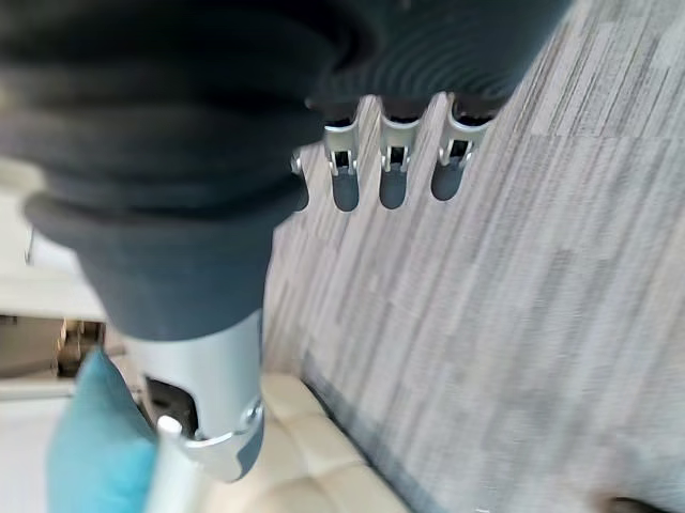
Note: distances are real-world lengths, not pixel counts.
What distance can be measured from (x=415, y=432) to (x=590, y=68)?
822 mm

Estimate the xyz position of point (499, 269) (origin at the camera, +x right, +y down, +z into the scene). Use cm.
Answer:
(35.3, -0.5, 69.5)

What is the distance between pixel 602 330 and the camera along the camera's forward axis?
55.8 centimetres

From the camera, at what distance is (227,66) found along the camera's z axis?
49mm

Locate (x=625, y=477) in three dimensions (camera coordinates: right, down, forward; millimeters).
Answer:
(453, 312, 507)

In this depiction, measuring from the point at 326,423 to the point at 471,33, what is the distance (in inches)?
40.11

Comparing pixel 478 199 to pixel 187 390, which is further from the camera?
pixel 478 199

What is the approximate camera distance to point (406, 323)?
0.847 m

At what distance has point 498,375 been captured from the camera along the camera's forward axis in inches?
26.24

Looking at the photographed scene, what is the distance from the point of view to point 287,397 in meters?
1.023

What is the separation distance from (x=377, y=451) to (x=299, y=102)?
937 mm

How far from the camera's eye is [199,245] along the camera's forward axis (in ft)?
0.198

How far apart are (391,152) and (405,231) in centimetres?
75.8

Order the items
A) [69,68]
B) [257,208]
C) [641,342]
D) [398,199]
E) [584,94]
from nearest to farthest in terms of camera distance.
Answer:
[69,68]
[257,208]
[398,199]
[641,342]
[584,94]

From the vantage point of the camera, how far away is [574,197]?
617 mm

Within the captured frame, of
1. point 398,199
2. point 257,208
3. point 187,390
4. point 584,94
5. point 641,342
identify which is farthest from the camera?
point 584,94

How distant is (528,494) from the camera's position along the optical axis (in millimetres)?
598

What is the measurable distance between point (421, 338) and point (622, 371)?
366mm

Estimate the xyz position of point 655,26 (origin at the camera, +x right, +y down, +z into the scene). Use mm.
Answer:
(567, -426, 564)

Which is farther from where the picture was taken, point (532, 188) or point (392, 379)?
point (392, 379)

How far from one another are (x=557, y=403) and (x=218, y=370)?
2.260 feet

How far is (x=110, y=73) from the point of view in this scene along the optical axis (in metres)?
0.044

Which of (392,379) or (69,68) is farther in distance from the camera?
(392,379)
